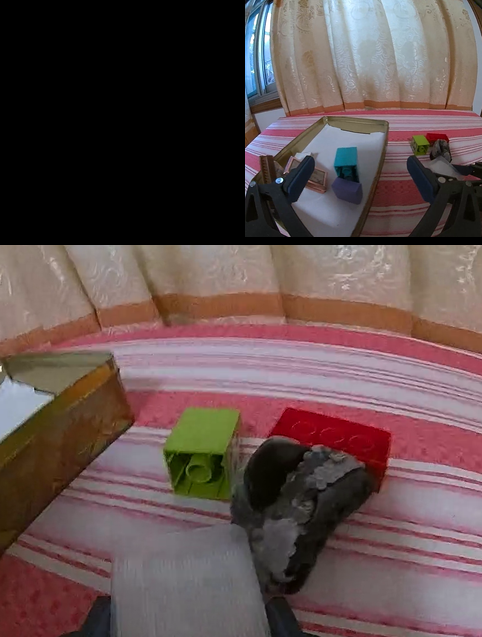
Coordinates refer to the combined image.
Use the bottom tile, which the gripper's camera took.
Operator: how far away is the red brick at 340,436 from the green brick at 204,456
Robot: 0.072 m
Operator: distance camera the grey stone at 302,505
Robot: 0.131 m
Operator: Pick the nearer of pixel 361,289 and the pink-and-white striped cloth at 461,578.
Robot: The pink-and-white striped cloth at 461,578
Operator: Tell me the distance between the grey stone at 302,505 and the pink-and-white striped cloth at 461,578.
Robot: 0.088 m
Operator: How far off is the green brick at 204,456 from whoever took this picture?
Robot: 0.166 m
Operator: Give the depth of the red brick at 340,436 relative to the camera.
Robot: 0.176 m
Operator: what depth is pixel 9,496 at
Robot: 0.151 m
